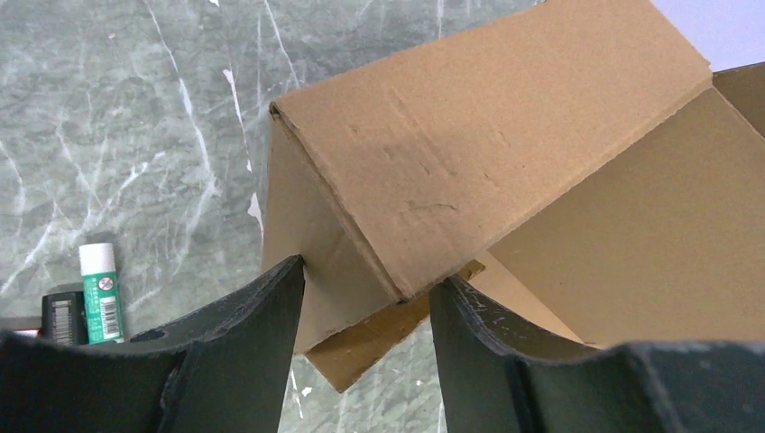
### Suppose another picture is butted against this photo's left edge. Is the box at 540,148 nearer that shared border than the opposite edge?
no

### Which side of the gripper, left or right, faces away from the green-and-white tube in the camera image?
right

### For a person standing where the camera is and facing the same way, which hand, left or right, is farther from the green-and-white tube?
right

